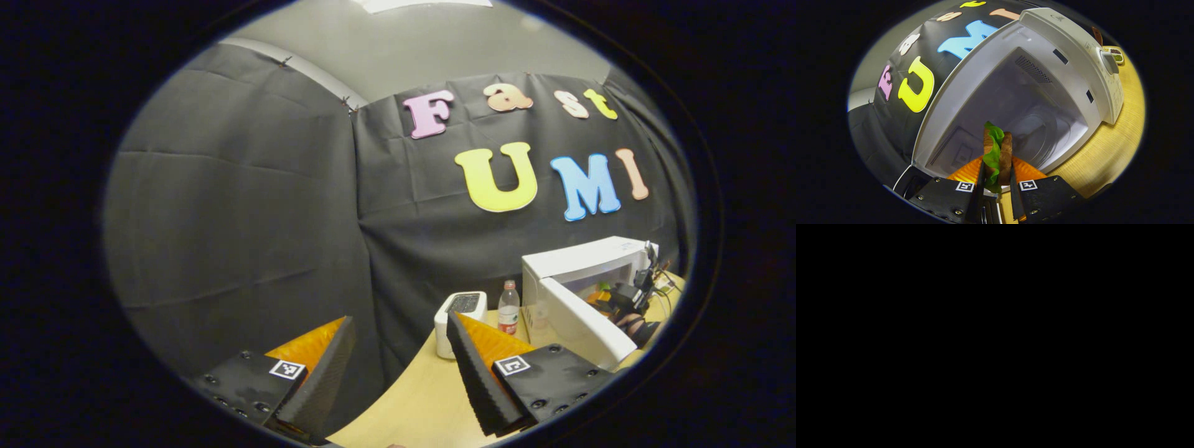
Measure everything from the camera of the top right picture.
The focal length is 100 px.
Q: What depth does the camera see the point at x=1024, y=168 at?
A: I'd estimate 9.8cm.
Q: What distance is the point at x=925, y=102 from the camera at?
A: Around 43.5cm.
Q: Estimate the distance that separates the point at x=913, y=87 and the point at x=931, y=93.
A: It's about 16.5cm.
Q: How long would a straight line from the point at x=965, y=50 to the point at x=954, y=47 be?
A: Roughly 7.1cm in a straight line.
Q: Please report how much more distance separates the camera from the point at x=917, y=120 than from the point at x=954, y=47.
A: 8.7cm.
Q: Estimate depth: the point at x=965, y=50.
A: About 38.3cm from the camera.
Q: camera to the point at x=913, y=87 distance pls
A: Its depth is about 41.8cm.
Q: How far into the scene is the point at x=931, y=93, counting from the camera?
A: Its depth is about 42.1cm.
